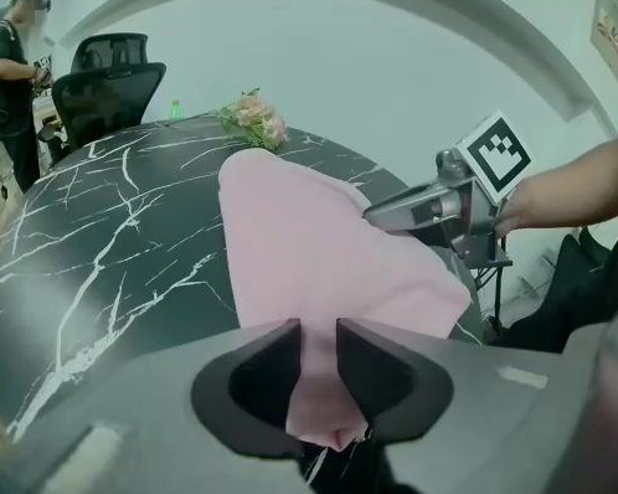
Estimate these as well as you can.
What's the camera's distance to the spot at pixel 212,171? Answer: about 25.9 cm
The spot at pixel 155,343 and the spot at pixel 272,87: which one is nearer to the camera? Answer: the spot at pixel 155,343
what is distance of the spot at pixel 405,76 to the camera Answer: about 51.9 cm
